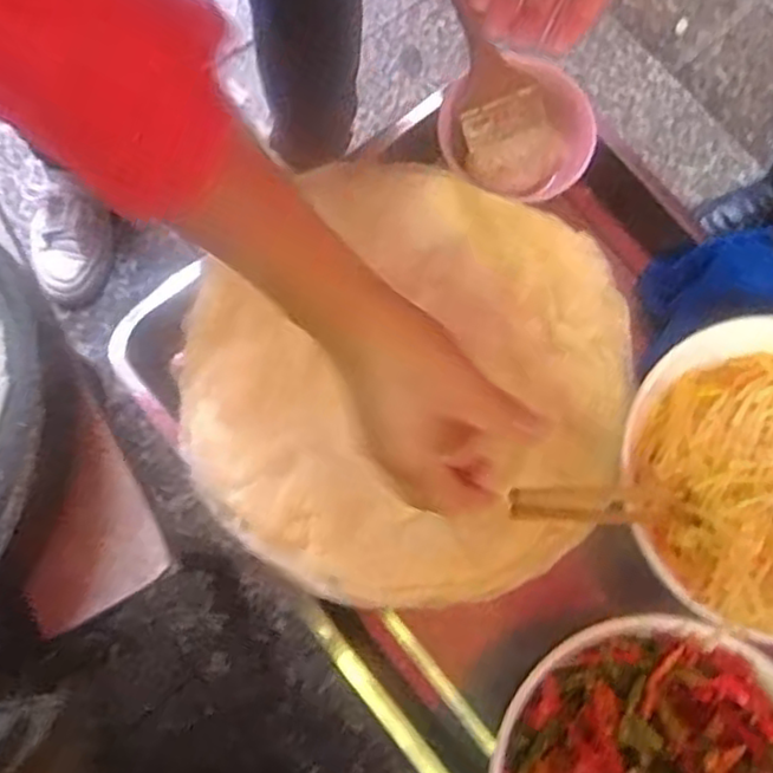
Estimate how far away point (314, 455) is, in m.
0.52
